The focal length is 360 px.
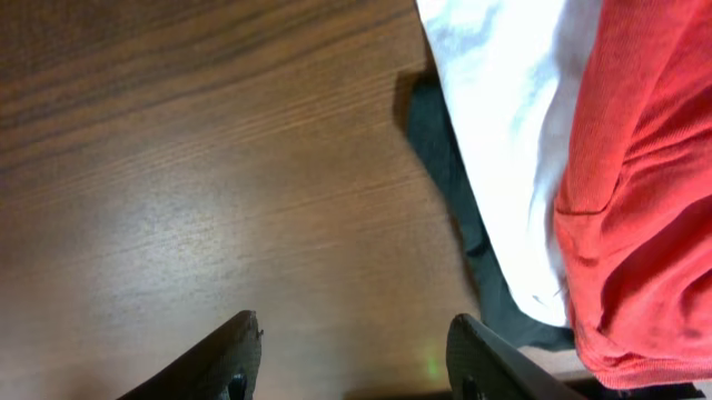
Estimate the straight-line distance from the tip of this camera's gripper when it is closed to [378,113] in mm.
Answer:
102

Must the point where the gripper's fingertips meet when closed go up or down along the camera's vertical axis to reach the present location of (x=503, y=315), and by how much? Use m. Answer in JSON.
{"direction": "down", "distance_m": 0.040}

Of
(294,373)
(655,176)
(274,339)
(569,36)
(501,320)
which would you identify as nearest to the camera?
(569,36)

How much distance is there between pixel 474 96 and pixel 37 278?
303 millimetres

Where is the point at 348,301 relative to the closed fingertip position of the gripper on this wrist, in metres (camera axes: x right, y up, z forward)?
(-0.003, -0.035, 0.151)

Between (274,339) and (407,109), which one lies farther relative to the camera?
(274,339)

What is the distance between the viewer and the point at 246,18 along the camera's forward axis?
14.3cm

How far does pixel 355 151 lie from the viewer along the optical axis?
17.7 cm

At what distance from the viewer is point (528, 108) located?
15.3cm

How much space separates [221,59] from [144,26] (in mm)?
33

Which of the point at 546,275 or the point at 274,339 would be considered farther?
the point at 274,339

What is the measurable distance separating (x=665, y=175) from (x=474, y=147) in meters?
0.090

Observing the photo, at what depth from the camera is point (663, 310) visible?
0.709 feet

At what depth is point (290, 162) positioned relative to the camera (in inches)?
7.18

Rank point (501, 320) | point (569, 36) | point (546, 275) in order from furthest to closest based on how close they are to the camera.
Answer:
1. point (501, 320)
2. point (546, 275)
3. point (569, 36)

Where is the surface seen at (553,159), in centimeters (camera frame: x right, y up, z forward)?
(9.2, 1.8, 16.5)

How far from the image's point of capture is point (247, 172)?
0.187 metres

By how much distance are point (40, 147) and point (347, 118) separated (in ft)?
0.524

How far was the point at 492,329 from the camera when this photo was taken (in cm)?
23.9

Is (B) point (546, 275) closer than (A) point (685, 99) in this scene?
No

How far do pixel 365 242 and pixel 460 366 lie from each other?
0.129 meters

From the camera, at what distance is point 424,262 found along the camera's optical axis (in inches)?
8.65

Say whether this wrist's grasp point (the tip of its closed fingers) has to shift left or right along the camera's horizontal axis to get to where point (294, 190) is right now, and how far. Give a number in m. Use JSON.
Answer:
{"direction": "left", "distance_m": 0.031}

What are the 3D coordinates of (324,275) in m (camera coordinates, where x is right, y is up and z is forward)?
(-0.018, -0.049, 0.231)

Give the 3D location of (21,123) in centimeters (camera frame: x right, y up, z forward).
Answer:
(-16.3, 3.7, 17.7)

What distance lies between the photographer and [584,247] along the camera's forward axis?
6.95 inches

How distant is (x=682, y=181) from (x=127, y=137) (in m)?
0.264
